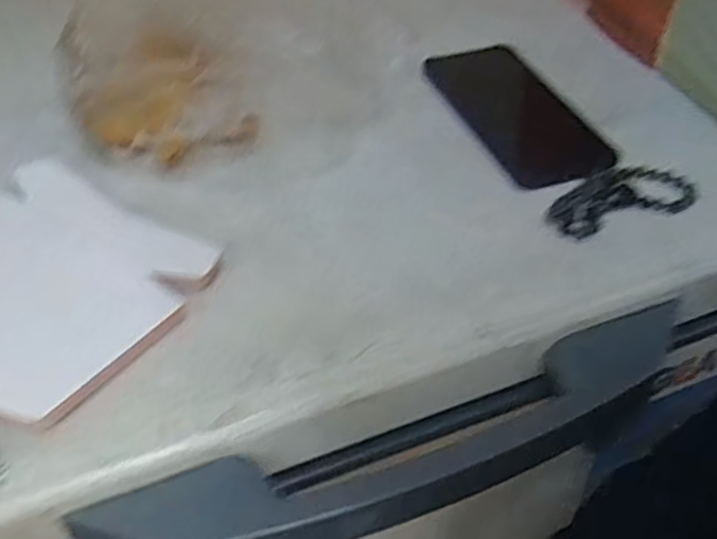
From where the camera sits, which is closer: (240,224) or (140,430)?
(140,430)

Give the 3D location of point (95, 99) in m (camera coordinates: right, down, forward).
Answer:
(-0.172, -0.111, 0.488)

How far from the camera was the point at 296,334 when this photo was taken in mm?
401

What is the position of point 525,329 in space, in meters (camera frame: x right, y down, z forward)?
(0.092, 0.033, 0.410)

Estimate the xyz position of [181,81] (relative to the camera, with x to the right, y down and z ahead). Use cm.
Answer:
(-11.1, -11.8, 46.8)

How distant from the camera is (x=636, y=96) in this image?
1.865 ft

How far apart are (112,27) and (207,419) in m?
0.29

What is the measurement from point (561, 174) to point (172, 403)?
29.3 cm

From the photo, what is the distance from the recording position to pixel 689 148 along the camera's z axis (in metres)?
0.52

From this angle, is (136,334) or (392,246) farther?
(392,246)

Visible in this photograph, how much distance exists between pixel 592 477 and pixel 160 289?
13.27 inches

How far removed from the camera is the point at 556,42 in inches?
24.80

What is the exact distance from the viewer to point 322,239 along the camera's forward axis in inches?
17.79

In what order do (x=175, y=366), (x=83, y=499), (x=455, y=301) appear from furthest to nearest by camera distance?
(x=455, y=301) > (x=175, y=366) > (x=83, y=499)

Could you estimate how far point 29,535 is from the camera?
13.68 inches

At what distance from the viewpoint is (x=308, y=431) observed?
0.38 meters

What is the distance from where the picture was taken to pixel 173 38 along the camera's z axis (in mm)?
461

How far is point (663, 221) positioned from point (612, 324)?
82 millimetres

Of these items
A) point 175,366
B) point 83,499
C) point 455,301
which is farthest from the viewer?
point 455,301

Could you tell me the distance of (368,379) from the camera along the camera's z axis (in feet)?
1.26

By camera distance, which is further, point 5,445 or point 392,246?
point 392,246

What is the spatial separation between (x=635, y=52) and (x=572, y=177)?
0.20 m

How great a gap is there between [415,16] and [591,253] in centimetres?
28.6
